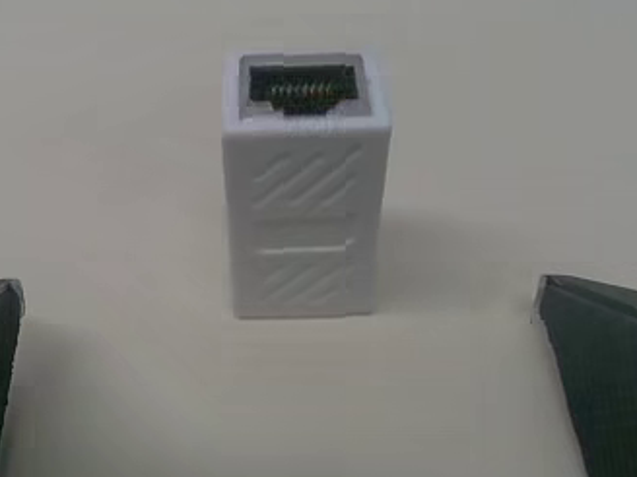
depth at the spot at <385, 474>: 0.09 m
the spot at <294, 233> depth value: 0.10 m
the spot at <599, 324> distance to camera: 0.09 m
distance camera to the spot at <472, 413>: 0.10 m
